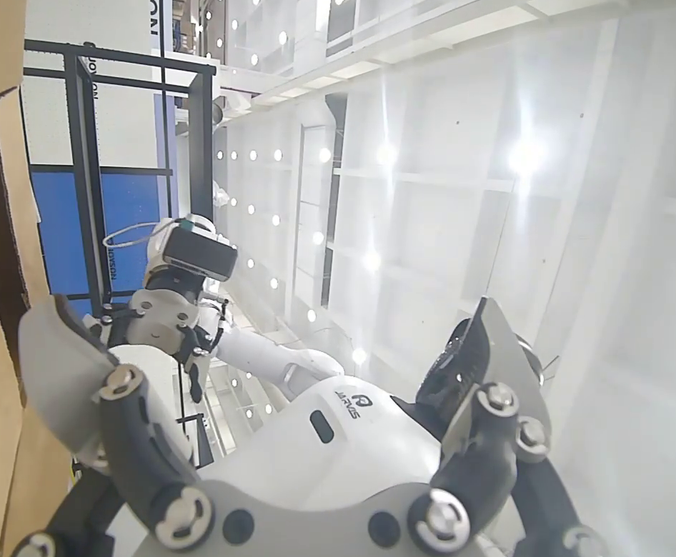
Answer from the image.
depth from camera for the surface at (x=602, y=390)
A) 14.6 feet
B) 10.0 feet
B
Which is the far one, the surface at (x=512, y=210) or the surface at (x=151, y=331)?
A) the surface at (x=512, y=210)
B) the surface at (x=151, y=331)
A
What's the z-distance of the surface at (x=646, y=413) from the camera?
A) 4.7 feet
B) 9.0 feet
B
